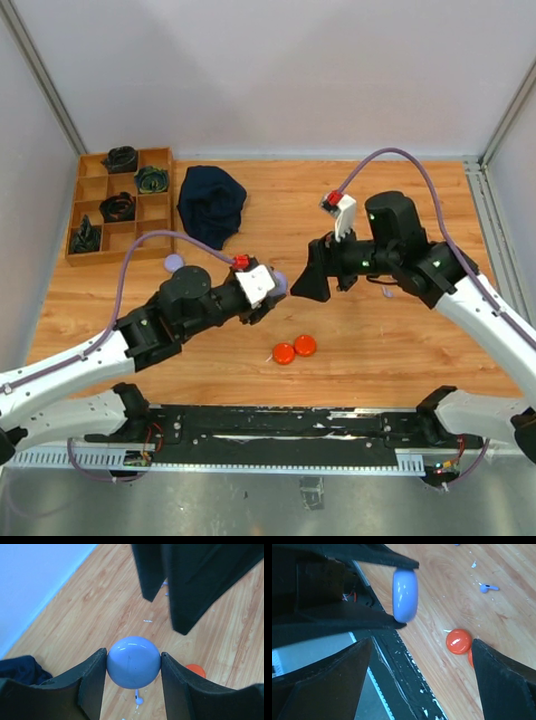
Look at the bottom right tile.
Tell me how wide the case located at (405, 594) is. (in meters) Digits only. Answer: 0.020
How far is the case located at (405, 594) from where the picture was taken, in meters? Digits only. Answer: 0.154
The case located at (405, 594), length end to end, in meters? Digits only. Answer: 0.043
